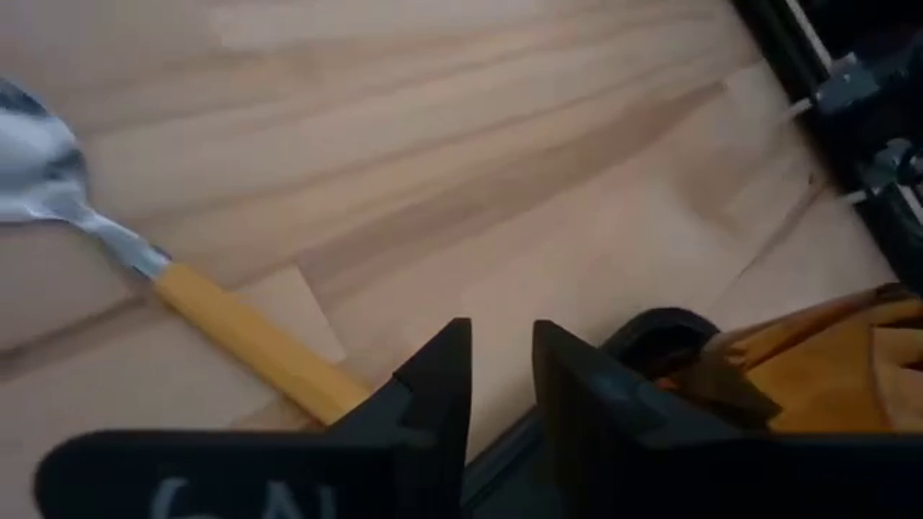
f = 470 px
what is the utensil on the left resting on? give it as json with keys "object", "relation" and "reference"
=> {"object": "spoon", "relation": "on", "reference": "wooden surface"}
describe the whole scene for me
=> a gripper's dark jaws are at the bottom of the view, over a light wood surface with visible grain. a shiny utensil lies at the left, and at the lower right there's a dark object with something orange-brown and crumpled. part of a black object with metal fittings shows in the top right corner.
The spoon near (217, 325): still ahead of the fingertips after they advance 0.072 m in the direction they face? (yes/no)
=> no
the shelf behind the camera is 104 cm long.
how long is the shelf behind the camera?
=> 104 cm
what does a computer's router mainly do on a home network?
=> passes data between devices and the internet
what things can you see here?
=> there's a metal spoon with an orange-yellow handle, a dark rounded-edge object with something crumpled and orange-brown by it, a black thing with metal fittings, and black gripper jaws, all over a wooden surface.
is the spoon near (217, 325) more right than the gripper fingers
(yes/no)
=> no
